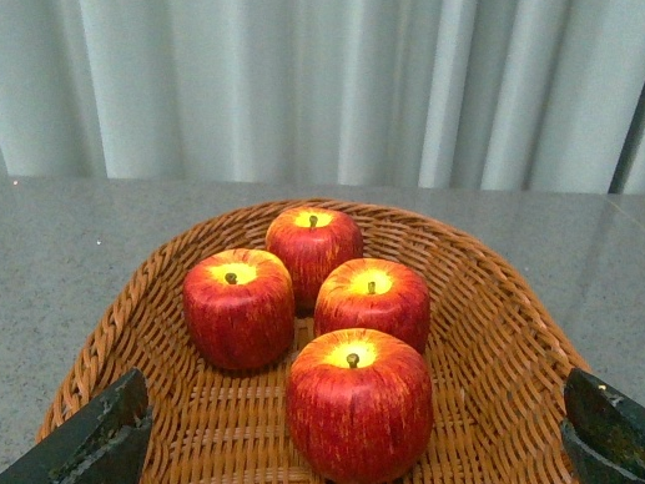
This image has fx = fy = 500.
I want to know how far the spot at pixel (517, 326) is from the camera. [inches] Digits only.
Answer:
11.0
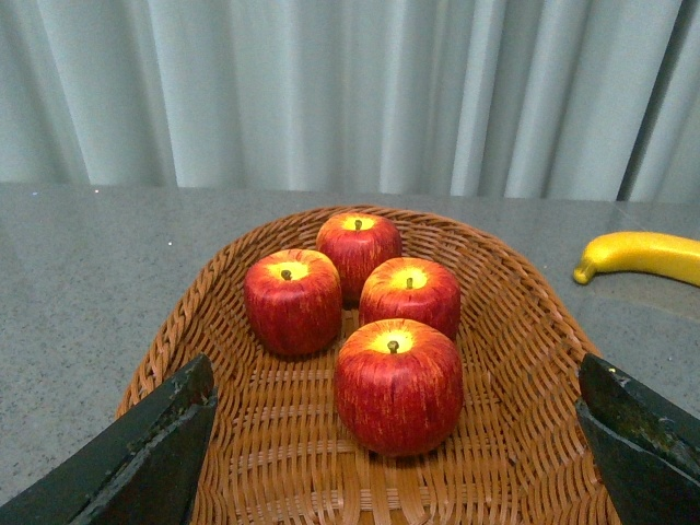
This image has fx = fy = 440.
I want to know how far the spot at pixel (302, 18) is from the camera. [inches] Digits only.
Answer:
21.1
